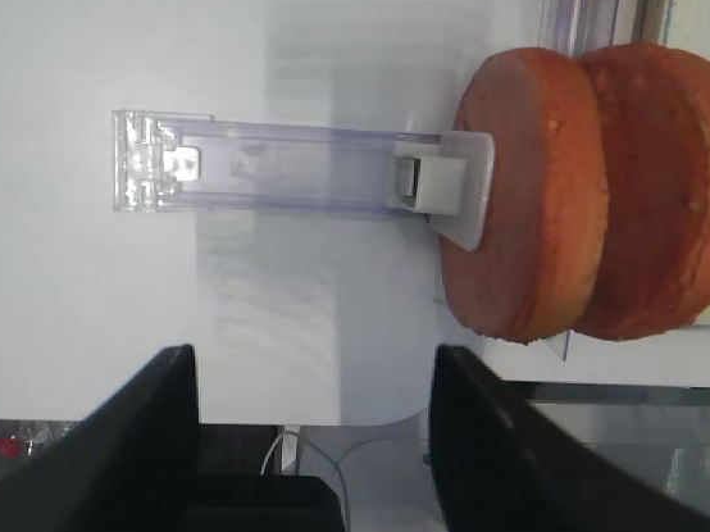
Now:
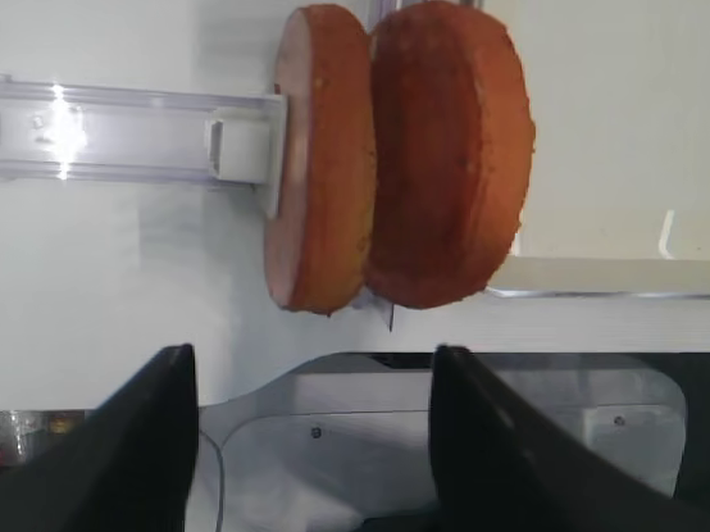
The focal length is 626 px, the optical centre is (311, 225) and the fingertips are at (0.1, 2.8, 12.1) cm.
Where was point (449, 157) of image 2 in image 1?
[665, 194]
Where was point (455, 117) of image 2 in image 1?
[675, 156]
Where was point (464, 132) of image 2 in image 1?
[686, 171]
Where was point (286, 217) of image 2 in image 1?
[496, 249]
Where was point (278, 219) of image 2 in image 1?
[480, 251]
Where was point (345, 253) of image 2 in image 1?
[572, 285]
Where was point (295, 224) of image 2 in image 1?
[519, 257]
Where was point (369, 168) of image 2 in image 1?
[601, 205]
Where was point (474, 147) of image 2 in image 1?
[699, 185]
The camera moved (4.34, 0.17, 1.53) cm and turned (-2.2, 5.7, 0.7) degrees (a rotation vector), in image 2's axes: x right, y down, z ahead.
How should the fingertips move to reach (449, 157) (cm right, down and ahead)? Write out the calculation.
Match in image 1: (665, 194)
Lens distortion: small
With the camera's turn undone = (665, 194) rotated by (2.2, -5.7, -0.7) degrees = (587, 168)
Disparity in x = 587 - 449 = 138 px
Pixels from centre = 587 - 311 = 276 px
Depth = (focal length * move right - pixels from centre * move ahead) / disparity = (626 * 4.34 - 276 * 1.53) / 138 = (2716.84 - 422.28) / 138 = 2294.56 / 138 = 16.6 cm
Right of the camera = (x - centre x) * depth / focal length = (449 - 311) * 16.6 / 626 = 3.7 cm
Down from the camera = (y - centre y) * depth / focal length = (157 - 225) * 16.6 / 626 = -1.8 cm
From the fingertips = (right, down, depth) - fingertips = (3.7, -1.8, 16.6) - (0.1, 2.8, 12.1) = (3.6, -4.6, 4.5) cm
Would the fingertips close on that exact spot? no
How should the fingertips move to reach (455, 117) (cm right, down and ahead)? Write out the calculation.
Match in image 1: (675, 156)
Lens distortion: small
With the camera's turn undone = (675, 156) rotated by (2.2, -5.7, -0.7) degrees = (597, 132)
Disparity in x = 597 - 455 = 142 px
Pixels from centre = 597 - 311 = 286 px
Depth = (focal length * move right - pixels from centre * move ahead) / disparity = (626 * 4.34 - 286 * 1.53) / 142 = (2716.84 - 437.58) / 142 = 2279.26 / 142 = 16.1 cm
Right of the camera = (x - centre x) * depth / focal length = (455 - 311) * 16.1 / 626 = 3.7 cm
Down from the camera = (y - centre y) * depth / focal length = (117 - 225) * 16.1 / 626 = -2.8 cm
From the fingertips = (right, down, depth) - fingertips = (3.7, -2.8, 16.1) - (0.1, 2.8, 12.1) = (3.6, -5.6, 4.0) cm
Would the fingertips close on that exact spot? no
